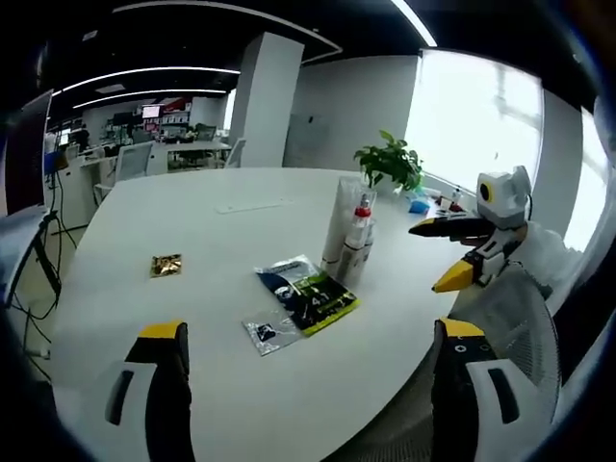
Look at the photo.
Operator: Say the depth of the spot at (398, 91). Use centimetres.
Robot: 210.7 cm
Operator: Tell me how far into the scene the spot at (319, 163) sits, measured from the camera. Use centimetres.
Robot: 336.1 cm
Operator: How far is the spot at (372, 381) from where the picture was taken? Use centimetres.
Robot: 19.7 cm
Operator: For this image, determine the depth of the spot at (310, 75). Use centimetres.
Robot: 314.6 cm
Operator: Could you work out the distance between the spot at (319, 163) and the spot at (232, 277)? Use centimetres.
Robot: 328.5 cm
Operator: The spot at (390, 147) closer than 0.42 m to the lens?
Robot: No
